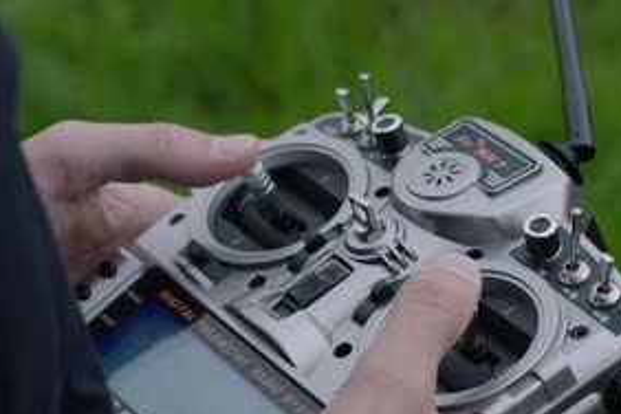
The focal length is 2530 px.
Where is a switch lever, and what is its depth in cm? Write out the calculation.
Location: (575, 260)
Opposite edges: (573, 285), (578, 208)
Span in the image = sqrt((578 - 573)^2 + (285 - 208)^2) = 77 px
Physical span: about 2.1 cm
Depth = focal length * physical span / span in the image = 2530 * 2.1 / 77 = 69.0 cm
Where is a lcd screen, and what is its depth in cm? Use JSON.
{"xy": [201, 390], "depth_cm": 71.3}
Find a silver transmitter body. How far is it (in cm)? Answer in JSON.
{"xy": [353, 263], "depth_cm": 72.3}
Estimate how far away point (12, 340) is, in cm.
52.2
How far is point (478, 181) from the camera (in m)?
0.723
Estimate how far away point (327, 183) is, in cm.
75.5
